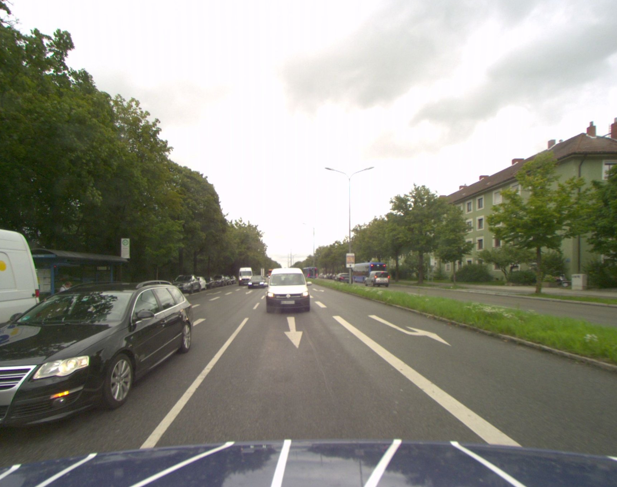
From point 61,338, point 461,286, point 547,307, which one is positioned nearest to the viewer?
point 61,338

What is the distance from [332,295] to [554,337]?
17.3 meters

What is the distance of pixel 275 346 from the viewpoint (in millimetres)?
7220

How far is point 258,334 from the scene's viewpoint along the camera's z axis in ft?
28.9

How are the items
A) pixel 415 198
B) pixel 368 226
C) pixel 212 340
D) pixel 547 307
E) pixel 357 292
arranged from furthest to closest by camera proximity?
pixel 368 226 → pixel 415 198 → pixel 357 292 → pixel 547 307 → pixel 212 340

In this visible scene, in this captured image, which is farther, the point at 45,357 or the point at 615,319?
the point at 615,319

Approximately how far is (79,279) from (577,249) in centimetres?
4552

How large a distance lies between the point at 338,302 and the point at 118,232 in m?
14.8

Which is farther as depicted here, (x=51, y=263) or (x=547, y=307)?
(x=547, y=307)

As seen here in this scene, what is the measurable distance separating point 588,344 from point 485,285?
33888 mm

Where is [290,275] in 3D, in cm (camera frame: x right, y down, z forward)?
(-83, 142, 1390)

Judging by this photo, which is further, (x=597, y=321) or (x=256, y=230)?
(x=256, y=230)

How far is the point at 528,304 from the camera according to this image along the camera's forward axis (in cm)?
1795

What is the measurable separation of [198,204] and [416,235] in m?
25.5

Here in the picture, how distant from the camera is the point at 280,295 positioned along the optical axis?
12392mm

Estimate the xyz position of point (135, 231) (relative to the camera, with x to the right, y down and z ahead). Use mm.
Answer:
(-12163, -828, 22277)

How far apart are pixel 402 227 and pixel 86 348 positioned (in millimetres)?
42441

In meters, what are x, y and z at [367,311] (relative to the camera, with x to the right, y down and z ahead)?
(2.43, 2.88, 13.53)

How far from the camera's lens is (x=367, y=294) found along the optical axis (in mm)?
18775

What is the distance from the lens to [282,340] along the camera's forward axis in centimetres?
805

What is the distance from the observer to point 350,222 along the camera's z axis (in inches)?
1100

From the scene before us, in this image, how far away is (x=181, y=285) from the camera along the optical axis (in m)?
27.4

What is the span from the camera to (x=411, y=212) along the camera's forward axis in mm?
38265
